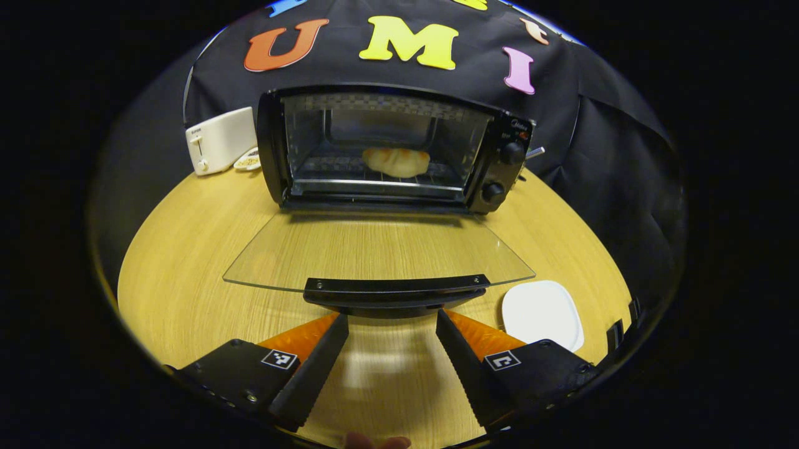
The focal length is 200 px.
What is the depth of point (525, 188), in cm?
39.3
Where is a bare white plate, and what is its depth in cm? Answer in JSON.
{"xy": [542, 312], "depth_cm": 15.4}
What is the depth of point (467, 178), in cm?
22.6
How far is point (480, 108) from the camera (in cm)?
15.7
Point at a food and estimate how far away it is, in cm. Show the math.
Position in the image: (396, 161)
Opposite edges: (365, 163), (429, 163)
Apparent size = 429 − 365 = 64 px
True size ≈ 8.1 cm
Distance from the camera = focal length × true size ÷ apparent size = 200 × 8.1 ÷ 64 = 25.3 cm
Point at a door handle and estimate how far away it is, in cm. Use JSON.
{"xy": [394, 292], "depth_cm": 11.8}
